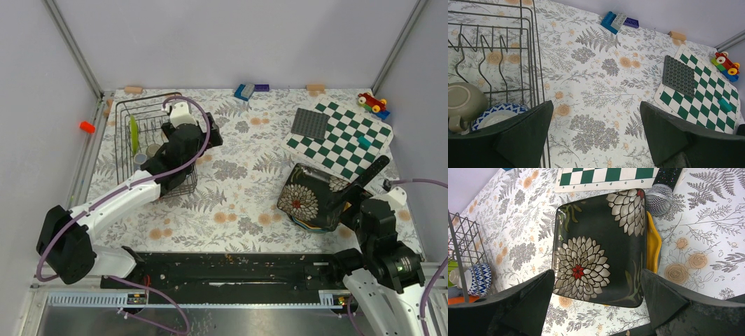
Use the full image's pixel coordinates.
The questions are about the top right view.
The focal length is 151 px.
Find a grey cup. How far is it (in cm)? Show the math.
Location: (463, 101)
Opposite edges: (468, 83), (468, 123)
Size in the image = 123 - 83 = 40 px
Real size ≈ 6.9 cm
Distance = focal length * real size / size in the image = 151 * 6.9 / 40 = 26.0 cm
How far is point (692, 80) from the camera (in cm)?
54.7
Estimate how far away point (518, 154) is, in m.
0.09
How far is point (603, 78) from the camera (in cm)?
43.6
